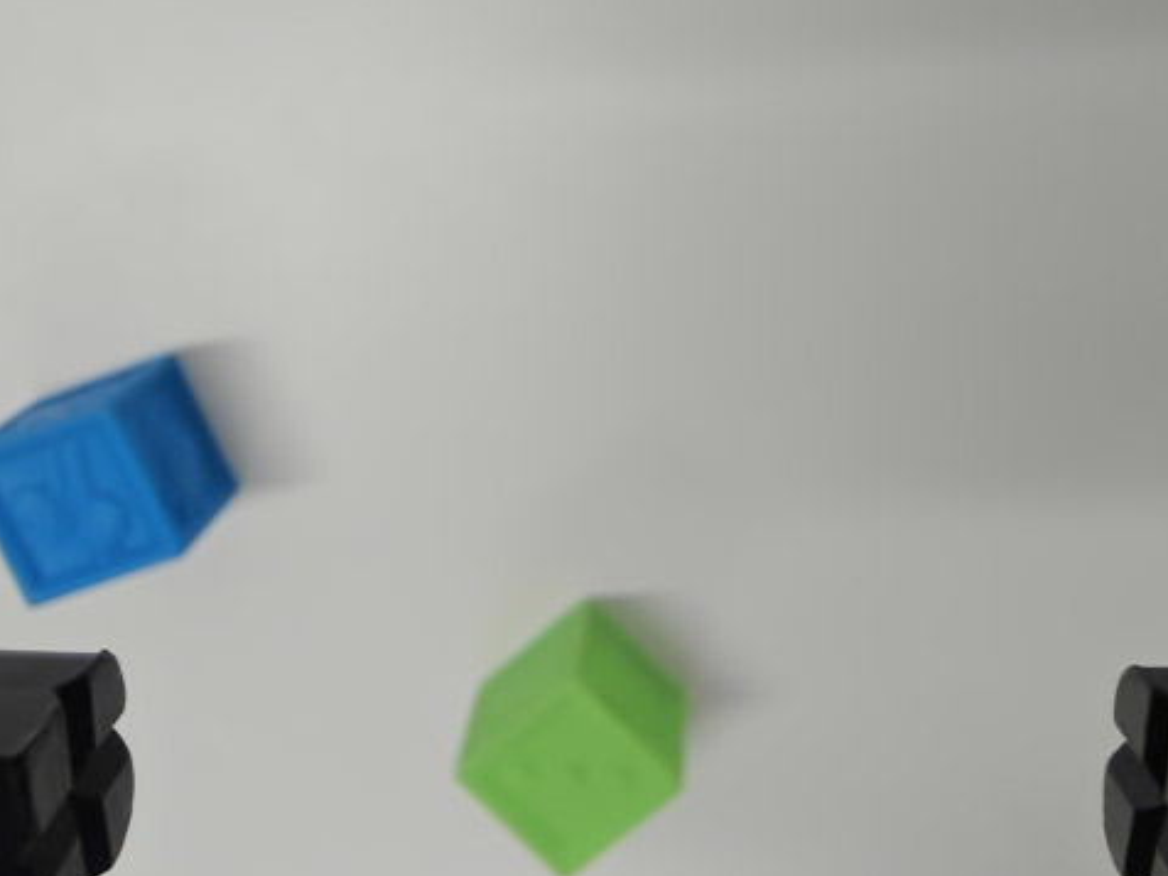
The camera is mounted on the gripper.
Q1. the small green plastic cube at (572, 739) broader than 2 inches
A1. yes

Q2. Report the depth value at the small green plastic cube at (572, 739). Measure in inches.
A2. About 15.6 inches.

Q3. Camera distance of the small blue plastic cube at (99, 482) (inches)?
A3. 14.9 inches.

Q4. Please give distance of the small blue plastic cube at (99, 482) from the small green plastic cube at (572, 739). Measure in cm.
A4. 16.6 centimetres or so.

